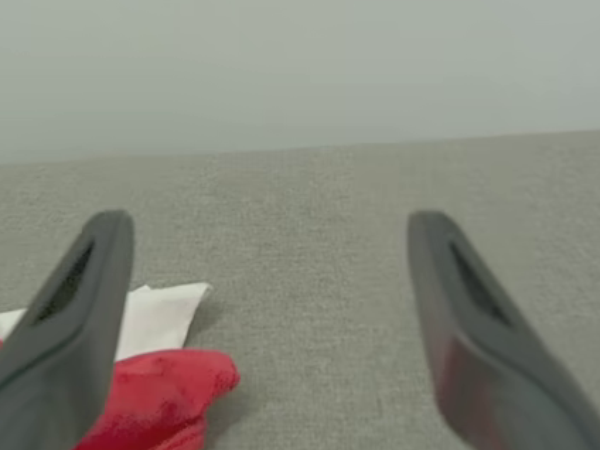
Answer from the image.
Input: Identify the one closer to the camera: pixel 85,320 or pixel 586,241. Reply in plain English.
Output: I'd say pixel 85,320.
Input: Could you work out the distance between pixel 483,193 and pixel 419,21? A rough figure will do. Reply in plain English.
Output: That's roughly 235 mm.
Input: Where along the depth axis is pixel 419,21, counting from the camera? A rough figure will do. Reply in plain English.
Output: Estimated at 588 mm.
Input: Quick check: how far is pixel 515,402 from pixel 50,70? A rough figure will do. Reply in plain English.
Output: I get 600 mm.
Input: which is nearer, pixel 515,402 or pixel 50,70
Reply in plain English.
Output: Pixel 515,402, it seems.
Input: How far is pixel 483,193 from me, looking through this camera? A rough figure will do. Reply in plain English.
Output: Its depth is about 411 mm.
Input: I'm wondering how far pixel 85,320 is from pixel 586,241. A rough figure will do. Reply in plain English.
Output: It's about 332 mm.
Input: Find out if pixel 245,195 is farther than 300 mm from the camera
Write 1 for yes and 0 for no.
Output: 1
